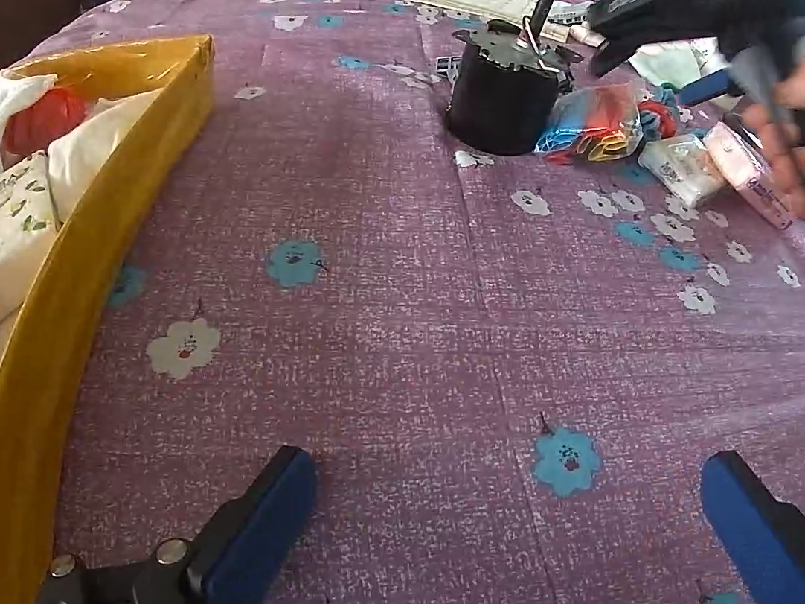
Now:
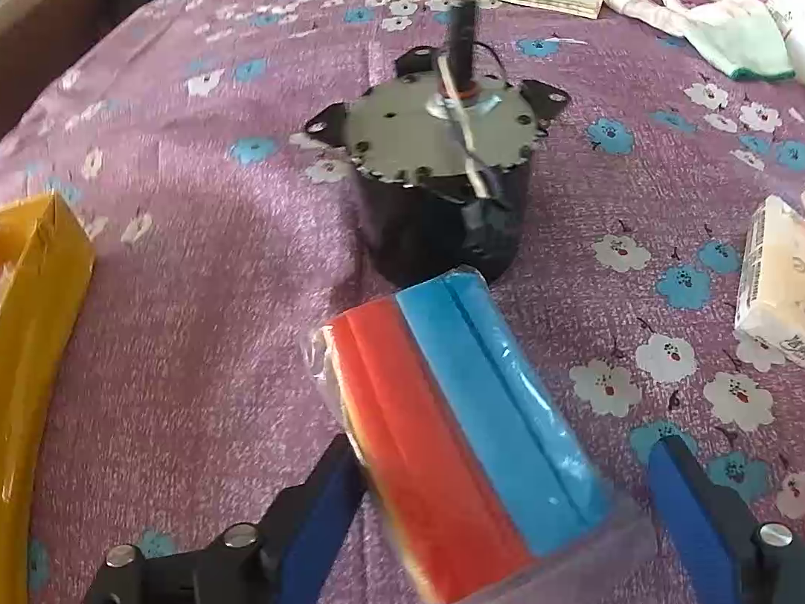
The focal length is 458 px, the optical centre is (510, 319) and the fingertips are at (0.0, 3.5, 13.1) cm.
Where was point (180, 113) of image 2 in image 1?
[270, 37]
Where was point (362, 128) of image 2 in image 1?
[481, 44]
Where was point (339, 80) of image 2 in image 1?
[401, 42]
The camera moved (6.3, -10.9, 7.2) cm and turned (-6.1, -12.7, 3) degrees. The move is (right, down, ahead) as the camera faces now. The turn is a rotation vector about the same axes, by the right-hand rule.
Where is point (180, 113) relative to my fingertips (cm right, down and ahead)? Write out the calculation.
Match in image 1: (270, 37)
Lens distortion: too large to triangulate
Estimated depth: about 19.4 cm
Right of the camera: about -19.1 cm
Down from the camera: about -11.9 cm
From the fingertips = (right, down, depth) - fingertips = (-19.1, -11.9, 19.4) - (0.0, 3.5, 13.1) = (-19.1, -15.4, 6.3) cm
Would closing now pinch that exact spot? no
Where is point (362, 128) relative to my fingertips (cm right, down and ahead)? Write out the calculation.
Match in image 1: (481, 44)
Lens distortion: significant, but it mostly cancels in the depth
Without the rotation = (481, 44) rotated by (6.1, 12.7, -3) degrees = (568, -30)
Disparity in x = 568 - 362 = 206 px
Pixels from centre = 568 - 510 = 58 px
Depth = (focal length * move right - pixels from centre * move ahead) / disparity = (458 * 6.3 - 58 * 7.2) / 206 = (2885.4 - 417.6) / 206 = 2467.8 / 206 = 12.0 cm
Right of the camera: about -4.3 cm
Down from the camera: about -5.5 cm
From the fingertips = (right, down, depth) - fingertips = (-4.3, -5.5, 12.0) - (0.0, 3.5, 13.1) = (-4.3, -9.0, -1.1) cm
Would closing now pinch that exact spot? no
